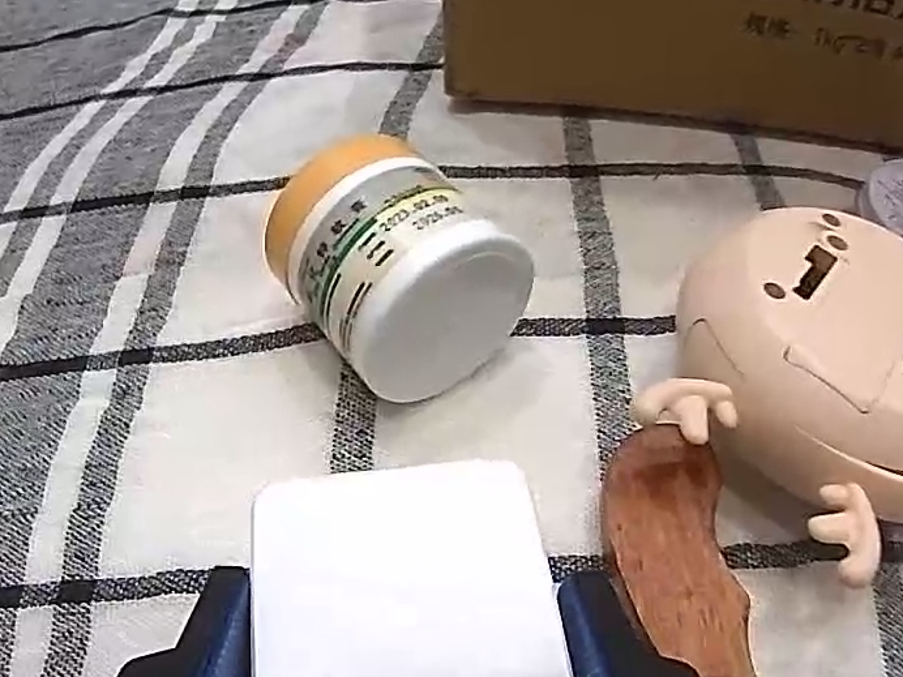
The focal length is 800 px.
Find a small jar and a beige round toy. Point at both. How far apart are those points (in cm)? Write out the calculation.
Small jar: pixel (376, 245), depth: about 13.7 cm
Beige round toy: pixel (833, 356), depth: about 12.0 cm
Gap in the image plane: about 7.8 cm
Depth gap = 13.7 - 12.0 = 1.7 cm
Total distance = sqrt(gap in the image plane^2 + depth gap^2) = sqrt(7.8^2 + 1.7^2) = 8.0 cm
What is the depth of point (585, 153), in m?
0.211
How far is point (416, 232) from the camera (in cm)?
13.6
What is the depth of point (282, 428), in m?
0.159
